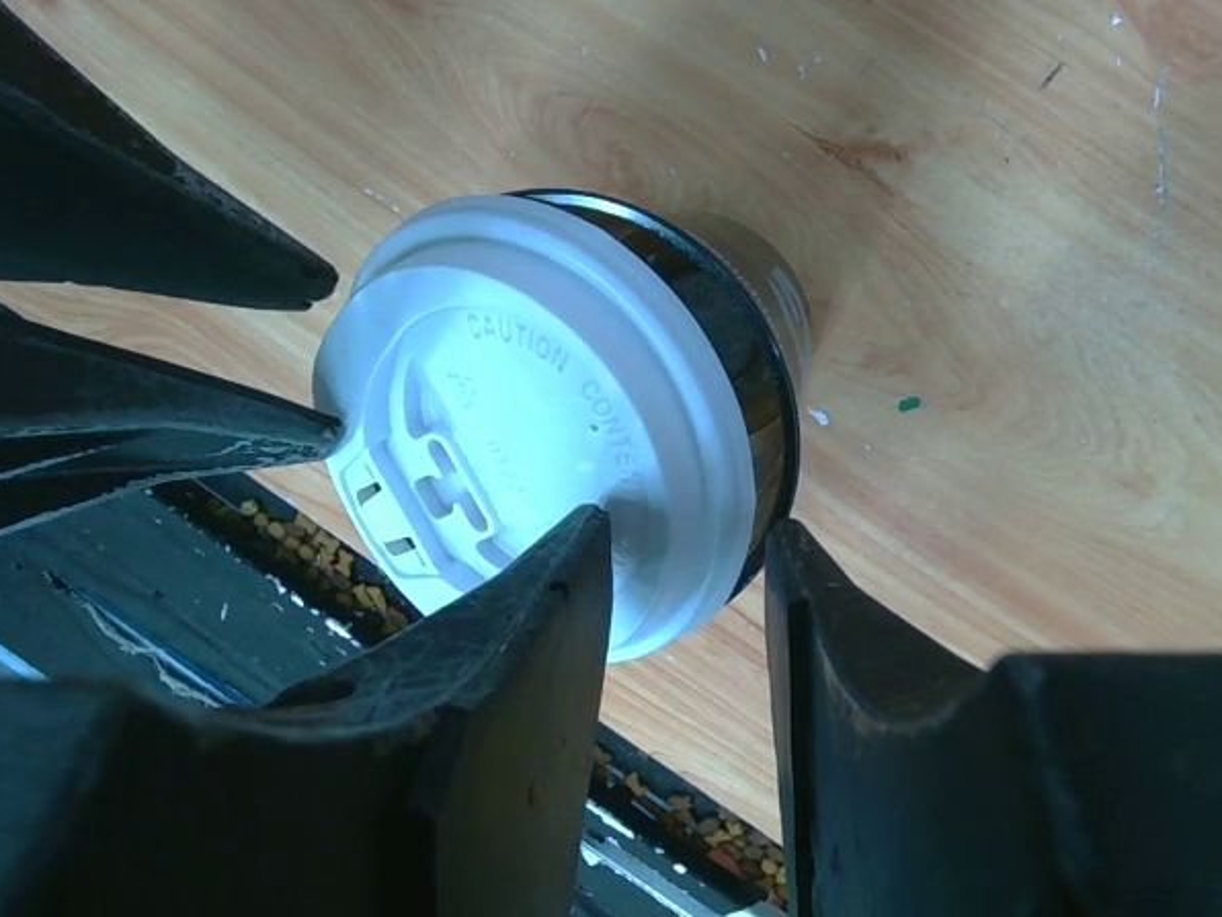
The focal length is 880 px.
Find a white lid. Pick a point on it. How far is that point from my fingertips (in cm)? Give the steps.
Where the fingertips would meet: pixel (686, 528), depth ~ 14.9 cm
White lid: pixel (521, 380), depth ~ 14.4 cm
Forward = object depth - fingertip depth = 14.4 - 14.9 = -0.5 cm
Right of the fingertips ~ -2.7 cm
Down from the fingertips ~ -2.5 cm
Straight-line distance = sqrt(forward**2 + right**2 + down**2) = sqrt((-0.5)**2 + (-2.7)**2 + (-2.5)**2) = 3.7 cm
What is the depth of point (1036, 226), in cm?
21.7
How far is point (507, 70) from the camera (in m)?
0.240
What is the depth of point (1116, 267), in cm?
21.5
